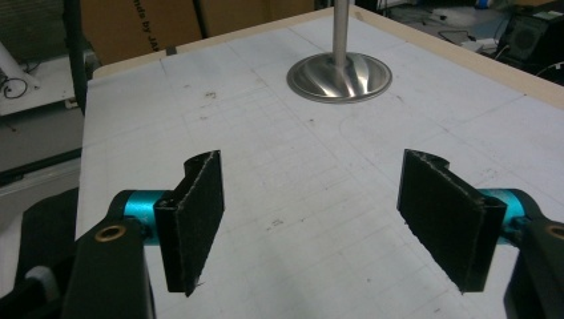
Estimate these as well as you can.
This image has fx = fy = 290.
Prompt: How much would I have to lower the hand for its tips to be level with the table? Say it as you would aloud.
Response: twelve centimetres

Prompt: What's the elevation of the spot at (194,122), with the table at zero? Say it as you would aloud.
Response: zero centimetres

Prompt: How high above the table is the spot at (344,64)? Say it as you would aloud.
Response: two centimetres

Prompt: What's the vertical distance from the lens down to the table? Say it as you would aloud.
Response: twenty-one centimetres

